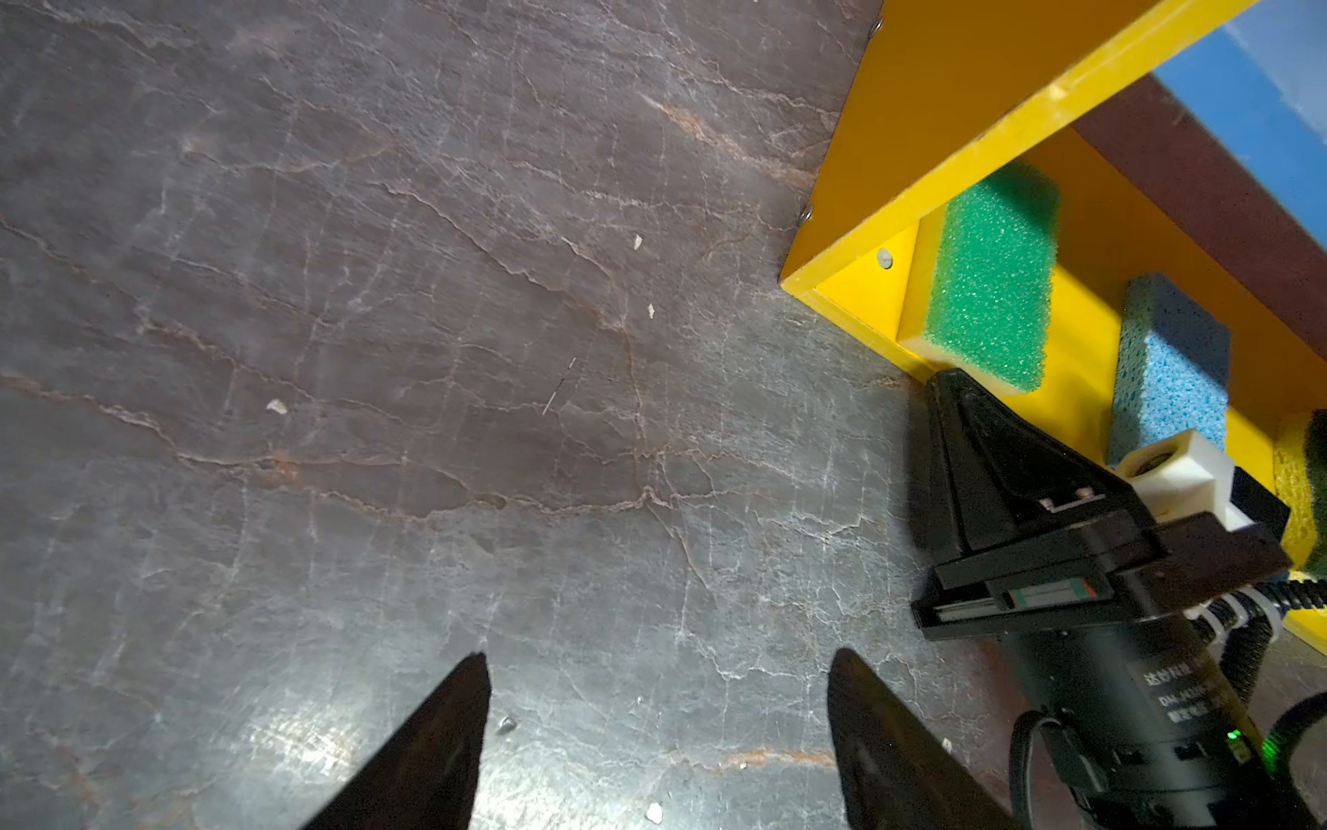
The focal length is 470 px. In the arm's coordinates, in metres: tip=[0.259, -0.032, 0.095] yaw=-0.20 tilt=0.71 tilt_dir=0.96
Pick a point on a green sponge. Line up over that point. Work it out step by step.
Green sponge: at (974, 321)
Going straight down, the gripper lands at: (583, 595)
Gap right in the picture ≈ 0.173 m
Gap up in the picture ≈ 0.109 m
Picture right, in the arm's axes = (cos(yaw), sin(yaw)) = (cos(-0.20), sin(-0.20)) = (0.980, -0.199)
Picture up, in the arm's axes = (-sin(yaw), cos(yaw)) = (0.199, 0.980)
Move = gap right × picture right + gap up × picture up = 0.173 × (0.980, -0.199) + 0.109 × (0.199, 0.980) = (0.191, 0.072) m
Goal = tip + move = (0.259, -0.032) + (0.191, 0.072) = (0.450, 0.040) m
Length of the move = √(0.191² + 0.072²) = 0.204 m
Lined up to begin with (within 0.02 m)? 0.204 ≥ 0.02, so no
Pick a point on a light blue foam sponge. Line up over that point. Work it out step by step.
Light blue foam sponge: at (1172, 375)
Going straight down, the gripper lands at: (583, 595)
Gap right in the picture ≈ 0.334 m
Gap up in the picture ≈ 0.099 m
Picture right, in the arm's axes = (cos(yaw), sin(yaw)) = (cos(-0.20), sin(-0.20)) = (0.980, -0.199)
Picture up, in the arm's axes = (-sin(yaw), cos(yaw)) = (0.199, 0.980)
Move = gap right × picture right + gap up × picture up = 0.334 × (0.980, -0.199) + 0.099 × (0.199, 0.980) = (0.347, 0.031) m
Goal = tip + move = (0.259, -0.032) + (0.347, 0.031) = (0.606, -0.001) m
Length of the move = √(0.347² + 0.031²) = 0.348 m
Lined up to begin with (within 0.02 m)? 0.348 ≥ 0.02, so no
